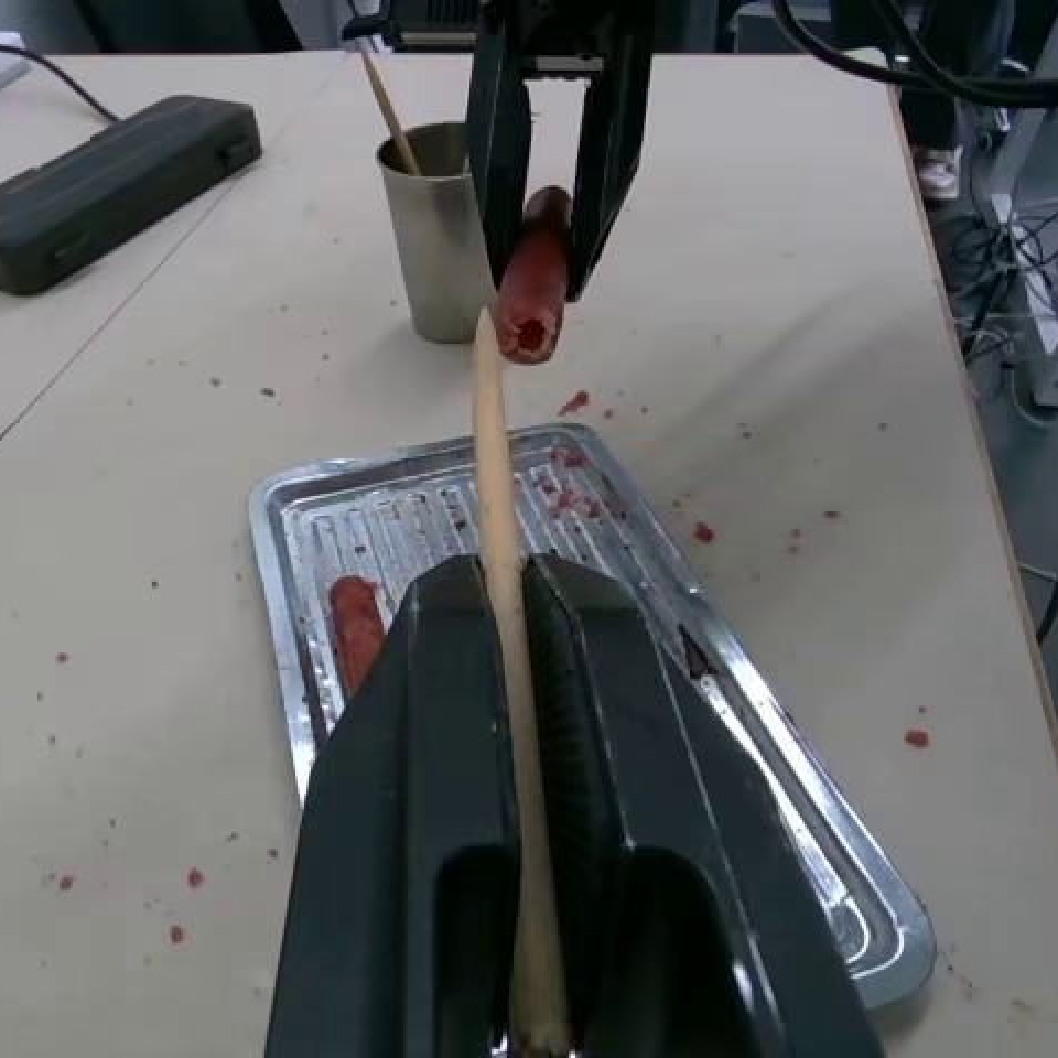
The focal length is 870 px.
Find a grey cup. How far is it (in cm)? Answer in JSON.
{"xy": [439, 245], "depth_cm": 35.8}
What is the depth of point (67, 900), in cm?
22.3
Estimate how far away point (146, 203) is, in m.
0.506
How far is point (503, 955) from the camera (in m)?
0.061
